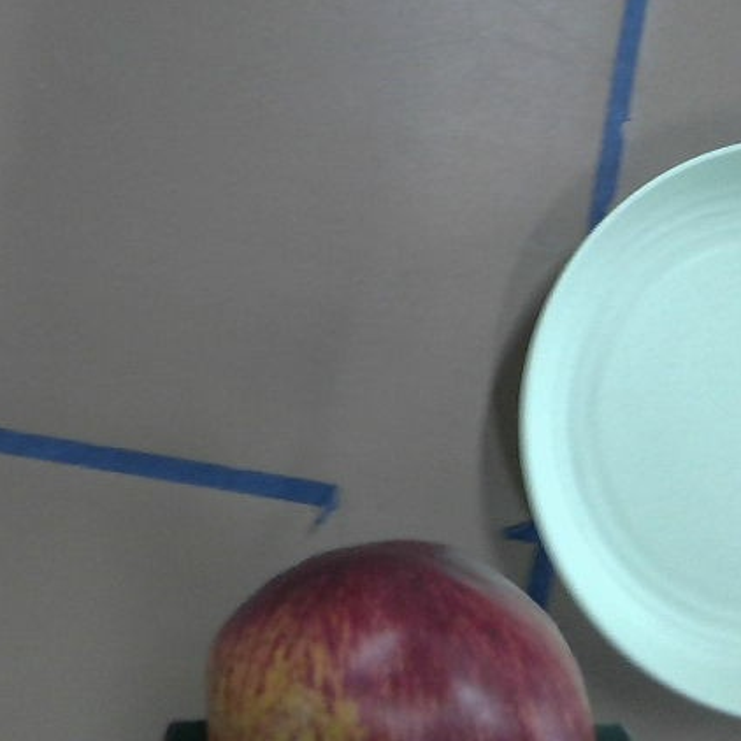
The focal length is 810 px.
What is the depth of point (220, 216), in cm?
34.9
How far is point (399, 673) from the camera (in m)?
0.142
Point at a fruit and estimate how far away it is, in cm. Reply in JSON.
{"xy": [401, 645], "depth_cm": 14.6}
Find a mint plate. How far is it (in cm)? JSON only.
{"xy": [717, 427], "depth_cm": 34.1}
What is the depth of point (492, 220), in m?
0.353
